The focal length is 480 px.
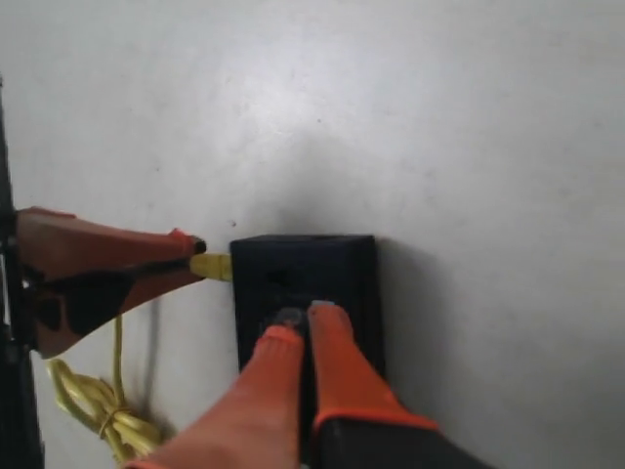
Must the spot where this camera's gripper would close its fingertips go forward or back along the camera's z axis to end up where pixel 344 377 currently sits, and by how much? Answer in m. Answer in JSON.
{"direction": "back", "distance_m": 0.036}

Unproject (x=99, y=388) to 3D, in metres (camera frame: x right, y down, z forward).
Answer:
(-0.136, 0.112, 0.311)

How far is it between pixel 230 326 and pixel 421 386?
0.106 meters

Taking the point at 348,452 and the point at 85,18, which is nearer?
the point at 348,452

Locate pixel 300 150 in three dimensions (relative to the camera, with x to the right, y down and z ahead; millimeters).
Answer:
(-5, -27, 209)

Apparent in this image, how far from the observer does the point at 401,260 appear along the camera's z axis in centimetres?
17.8

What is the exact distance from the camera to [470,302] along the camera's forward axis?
0.529 ft

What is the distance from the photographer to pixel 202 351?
26.0 centimetres

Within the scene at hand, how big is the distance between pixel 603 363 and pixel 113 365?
0.250m

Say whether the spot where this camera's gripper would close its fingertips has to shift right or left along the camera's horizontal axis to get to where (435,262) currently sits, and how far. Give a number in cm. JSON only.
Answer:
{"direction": "right", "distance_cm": 4.4}

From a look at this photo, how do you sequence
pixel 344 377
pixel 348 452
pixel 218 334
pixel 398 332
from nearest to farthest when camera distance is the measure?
pixel 348 452 < pixel 344 377 < pixel 398 332 < pixel 218 334

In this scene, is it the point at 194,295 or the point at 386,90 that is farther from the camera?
the point at 194,295

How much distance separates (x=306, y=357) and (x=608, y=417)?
97 mm

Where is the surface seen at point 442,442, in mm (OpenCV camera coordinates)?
(18, 32, 67)

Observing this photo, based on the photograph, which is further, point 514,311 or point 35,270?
point 35,270

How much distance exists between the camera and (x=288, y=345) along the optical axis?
3.73 inches

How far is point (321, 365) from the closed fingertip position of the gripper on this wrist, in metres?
0.032

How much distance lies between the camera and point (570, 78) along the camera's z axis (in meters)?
0.140

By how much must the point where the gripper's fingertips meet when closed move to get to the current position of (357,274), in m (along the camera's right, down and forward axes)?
(0.016, -0.012, 0.040)

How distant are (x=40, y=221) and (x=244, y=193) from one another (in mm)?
87

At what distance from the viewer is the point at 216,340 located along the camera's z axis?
252 millimetres

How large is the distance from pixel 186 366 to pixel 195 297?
0.137 feet

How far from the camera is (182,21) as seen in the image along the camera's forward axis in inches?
10.29

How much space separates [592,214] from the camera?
0.450 feet

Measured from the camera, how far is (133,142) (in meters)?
0.299

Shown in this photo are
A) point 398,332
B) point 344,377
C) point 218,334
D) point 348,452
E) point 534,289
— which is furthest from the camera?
point 218,334

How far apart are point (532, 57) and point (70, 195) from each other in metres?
0.326
